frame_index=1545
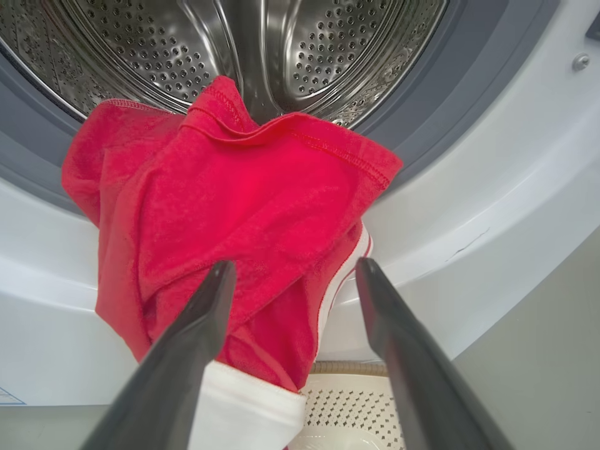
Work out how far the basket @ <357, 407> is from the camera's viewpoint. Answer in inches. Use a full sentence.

Along the camera's viewing axis, the basket @ <357, 407> is 15.1 inches out.

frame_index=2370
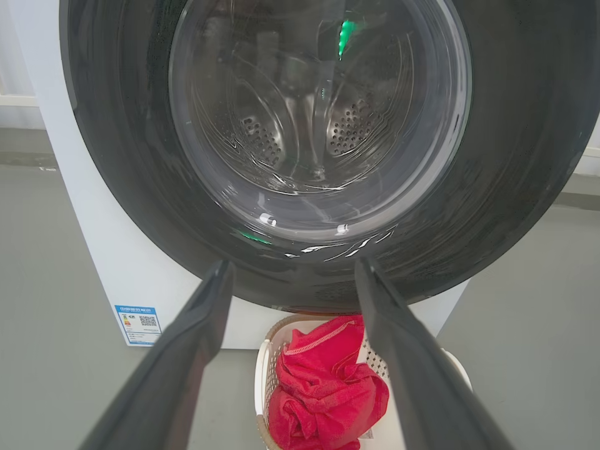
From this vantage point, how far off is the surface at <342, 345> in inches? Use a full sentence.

From the viewpoint of this photo, the surface at <342, 345> is 18.8 inches away.

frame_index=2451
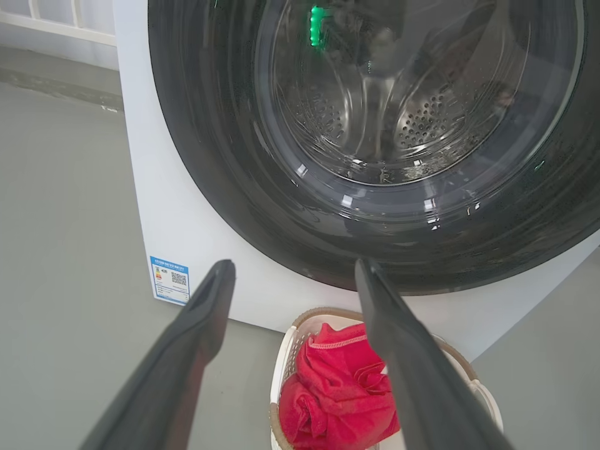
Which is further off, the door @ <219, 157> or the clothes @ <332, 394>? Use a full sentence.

In this photo, of the door @ <219, 157> and the clothes @ <332, 394>, the more distant one is the clothes.

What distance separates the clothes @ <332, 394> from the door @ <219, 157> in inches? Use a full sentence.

The real-world distance between the clothes @ <332, 394> and the door @ <219, 157> is approximately 13.3 inches.

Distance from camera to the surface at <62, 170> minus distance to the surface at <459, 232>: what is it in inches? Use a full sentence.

Measured from the camera, the surface at <62, 170> sits behind the surface at <459, 232> by 18.7 inches.

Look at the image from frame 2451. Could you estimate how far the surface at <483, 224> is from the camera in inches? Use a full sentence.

The distance between the lens and the surface at <483, 224> is 13.6 inches.

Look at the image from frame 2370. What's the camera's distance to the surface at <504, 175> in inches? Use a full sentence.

The z-distance from the camera to the surface at <504, 175> is 12.5 inches.

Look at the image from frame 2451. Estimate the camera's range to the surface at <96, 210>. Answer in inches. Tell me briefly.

The scene depth at the surface at <96, 210> is 29.8 inches.

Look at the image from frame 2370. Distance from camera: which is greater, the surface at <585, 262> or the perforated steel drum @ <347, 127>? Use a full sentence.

Of the surface at <585, 262> and the perforated steel drum @ <347, 127>, the camera is farther from the surface at <585, 262>.

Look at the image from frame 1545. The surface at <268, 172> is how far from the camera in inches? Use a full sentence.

From where the picture was taken, the surface at <268, 172> is about 7.2 inches away.

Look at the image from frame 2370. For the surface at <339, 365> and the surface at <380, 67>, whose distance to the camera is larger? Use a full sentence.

Checking the surface at <339, 365> against the surface at <380, 67>, the farther from the camera turns out to be the surface at <339, 365>.

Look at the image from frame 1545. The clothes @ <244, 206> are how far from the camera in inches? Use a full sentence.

Relative to the camera, the clothes @ <244, 206> sit at a depth of 7.0 inches.

